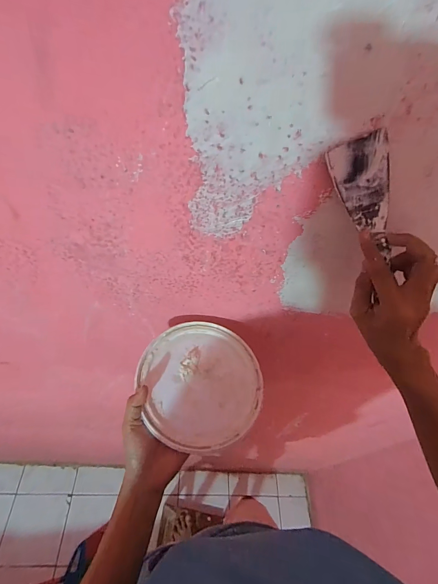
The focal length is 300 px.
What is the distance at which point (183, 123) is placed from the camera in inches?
9.97

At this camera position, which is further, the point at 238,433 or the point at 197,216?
the point at 238,433

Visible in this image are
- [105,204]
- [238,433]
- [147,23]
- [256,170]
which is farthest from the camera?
[238,433]

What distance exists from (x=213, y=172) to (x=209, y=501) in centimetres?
214.8

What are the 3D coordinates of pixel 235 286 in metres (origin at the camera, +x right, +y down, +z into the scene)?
(0.023, -0.009, 0.435)

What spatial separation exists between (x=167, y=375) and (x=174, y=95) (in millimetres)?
344

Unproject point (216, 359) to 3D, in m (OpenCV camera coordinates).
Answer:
(-0.004, 0.100, 0.463)

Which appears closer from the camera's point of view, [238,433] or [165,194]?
[165,194]

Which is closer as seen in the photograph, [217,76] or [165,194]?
[217,76]

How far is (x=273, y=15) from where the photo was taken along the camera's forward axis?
0.644 ft

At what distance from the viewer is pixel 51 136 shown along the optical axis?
262 millimetres

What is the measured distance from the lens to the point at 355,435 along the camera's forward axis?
1624 mm

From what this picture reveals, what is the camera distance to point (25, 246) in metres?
0.374

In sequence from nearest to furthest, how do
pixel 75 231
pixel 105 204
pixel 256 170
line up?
1. pixel 256 170
2. pixel 105 204
3. pixel 75 231

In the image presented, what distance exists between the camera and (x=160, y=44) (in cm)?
20.9

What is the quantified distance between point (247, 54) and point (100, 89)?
0.378 ft

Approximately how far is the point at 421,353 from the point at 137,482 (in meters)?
0.363

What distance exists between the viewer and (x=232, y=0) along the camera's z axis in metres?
0.190

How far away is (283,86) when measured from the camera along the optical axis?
0.755 feet

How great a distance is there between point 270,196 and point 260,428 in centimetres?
158.7

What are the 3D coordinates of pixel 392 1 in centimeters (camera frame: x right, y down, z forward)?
(11.0, -18.5, 19.1)

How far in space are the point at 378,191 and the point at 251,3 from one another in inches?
7.23

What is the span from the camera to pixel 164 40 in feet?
0.678
